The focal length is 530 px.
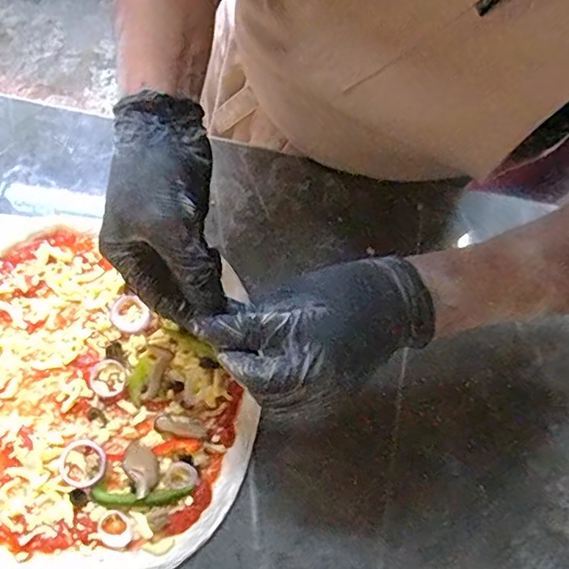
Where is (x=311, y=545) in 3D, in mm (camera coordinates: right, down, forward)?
(20, 205, 407)

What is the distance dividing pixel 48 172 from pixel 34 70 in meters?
1.406

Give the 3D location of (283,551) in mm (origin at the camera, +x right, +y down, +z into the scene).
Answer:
(-2, 207, 398)

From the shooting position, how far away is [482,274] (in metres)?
0.374

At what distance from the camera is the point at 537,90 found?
0.299 metres

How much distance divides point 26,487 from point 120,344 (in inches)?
5.21

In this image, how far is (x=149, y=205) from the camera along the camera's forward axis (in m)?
0.314

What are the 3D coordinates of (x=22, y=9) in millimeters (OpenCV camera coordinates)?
(-865, -897, 1713)

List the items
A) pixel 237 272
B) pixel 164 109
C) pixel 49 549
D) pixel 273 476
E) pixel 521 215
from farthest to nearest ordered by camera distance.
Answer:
pixel 521 215
pixel 237 272
pixel 273 476
pixel 49 549
pixel 164 109

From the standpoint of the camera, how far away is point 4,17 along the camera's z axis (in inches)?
66.79

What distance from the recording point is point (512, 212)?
55.0 centimetres

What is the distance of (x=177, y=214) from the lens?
1.044 ft

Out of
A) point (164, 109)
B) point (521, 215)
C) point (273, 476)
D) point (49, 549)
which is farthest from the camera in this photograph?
point (521, 215)

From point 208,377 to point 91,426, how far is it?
102 mm

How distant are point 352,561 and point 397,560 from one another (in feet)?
0.118

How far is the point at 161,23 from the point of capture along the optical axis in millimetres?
340

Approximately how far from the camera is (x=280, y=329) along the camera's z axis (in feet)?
1.051

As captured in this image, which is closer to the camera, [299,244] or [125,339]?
[125,339]

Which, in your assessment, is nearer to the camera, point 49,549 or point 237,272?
point 49,549

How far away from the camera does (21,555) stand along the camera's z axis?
1.150 feet

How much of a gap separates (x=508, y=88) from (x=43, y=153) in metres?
0.387

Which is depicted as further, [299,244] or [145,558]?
[299,244]

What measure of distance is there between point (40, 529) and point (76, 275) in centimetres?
20.8
